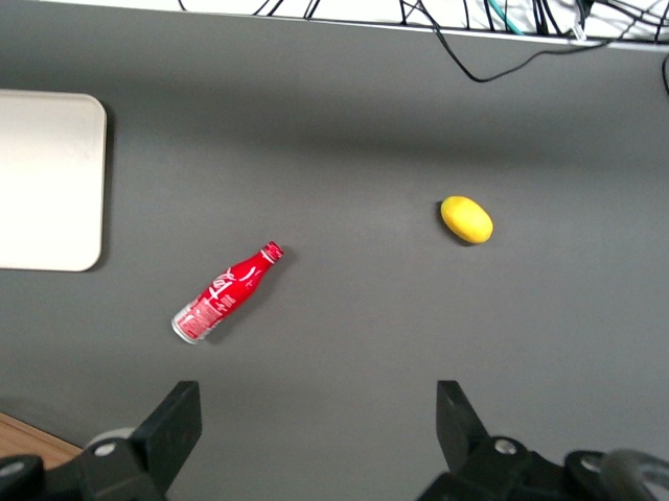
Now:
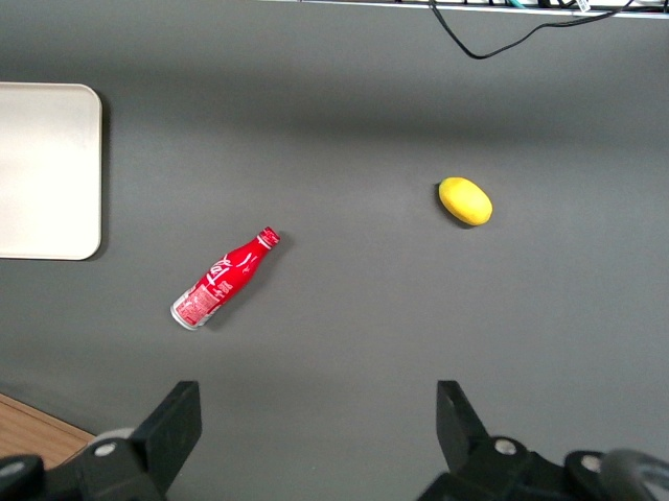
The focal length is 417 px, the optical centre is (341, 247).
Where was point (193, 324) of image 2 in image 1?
[195, 337]
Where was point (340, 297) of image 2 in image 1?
[341, 312]
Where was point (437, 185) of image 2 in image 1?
[439, 203]
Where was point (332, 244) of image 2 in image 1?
[335, 260]
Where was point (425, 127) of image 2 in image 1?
[428, 147]
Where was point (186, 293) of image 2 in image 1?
[188, 307]
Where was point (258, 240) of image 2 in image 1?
[262, 254]
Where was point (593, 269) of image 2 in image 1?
[588, 288]
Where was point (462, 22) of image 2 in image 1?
[464, 46]
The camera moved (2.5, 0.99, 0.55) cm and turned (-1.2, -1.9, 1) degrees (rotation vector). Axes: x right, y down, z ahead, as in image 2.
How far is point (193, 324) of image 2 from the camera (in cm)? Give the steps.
Match in image 1: (195, 337)
Lens distortion: small
With the camera's turn undone = (195, 337) rotated by (1.2, 1.9, -1) degrees = (212, 329)
Parallax in x = 212 - 193 = 19 px
Pixels from centre = 212 - 341 = -129 px
Depth = (focal length * move right - pixels from centre * move ahead) / parallax = (417 * 2.5 - (-129) * 0.55) / 19 = (1042.5 - (-70.95)) / 19 = 1113.45 / 19 = 58.6 cm
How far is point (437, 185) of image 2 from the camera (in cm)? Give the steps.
Match in image 1: (439, 203)
Lens distortion: small
With the camera's turn undone = (439, 203) rotated by (1.2, 1.9, -1) degrees = (453, 192)
Parallax in x = 453 - 437 = 16 px
Pixels from centre = 453 - 341 = 112 px
Depth = (focal length * move right - pixels from centre * move ahead) / parallax = (417 * 2.5 - 112 * 0.55) / 16 = (1042.5 - 61.6) / 16 = 980.9 / 16 = 61.3 cm
